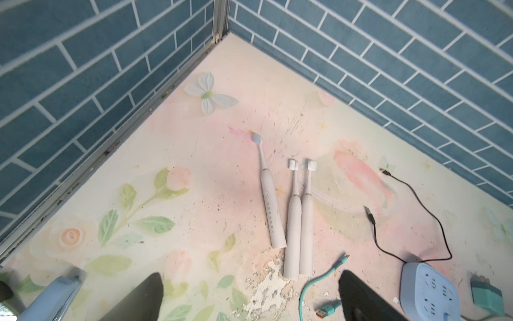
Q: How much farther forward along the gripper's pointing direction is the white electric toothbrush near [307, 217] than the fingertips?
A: 20.0 cm
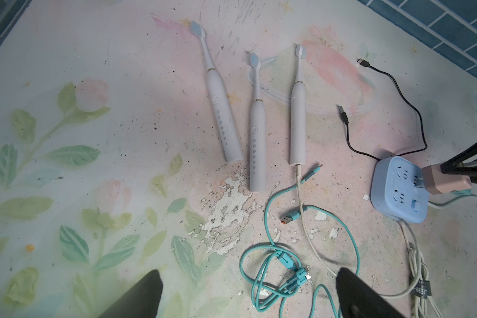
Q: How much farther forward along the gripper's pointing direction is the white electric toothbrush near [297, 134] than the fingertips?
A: 21.4 cm
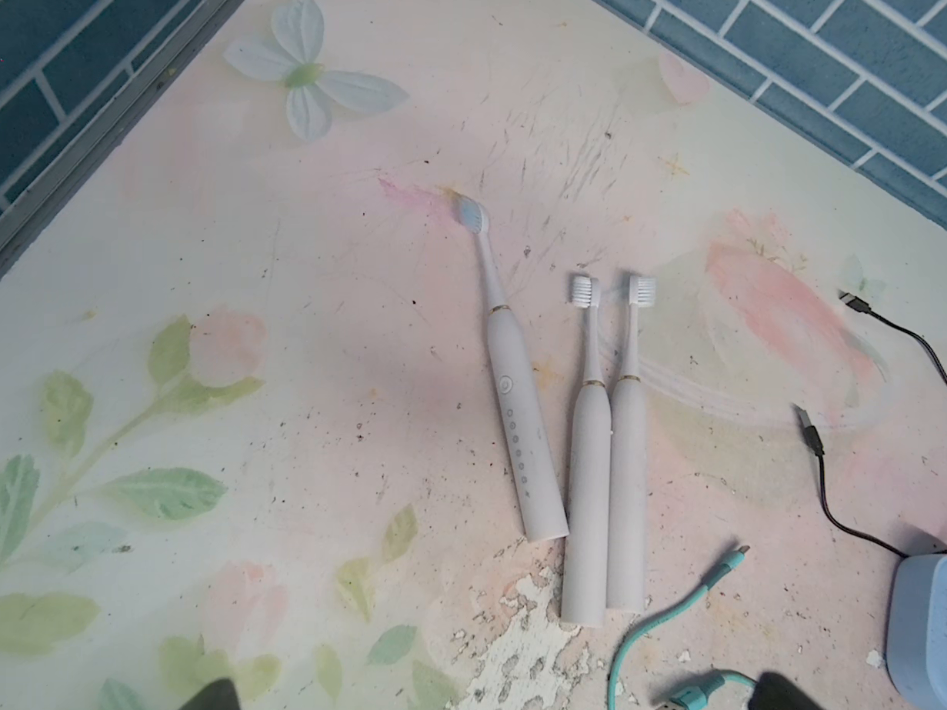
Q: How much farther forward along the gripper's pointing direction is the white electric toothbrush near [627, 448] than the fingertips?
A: 21.0 cm
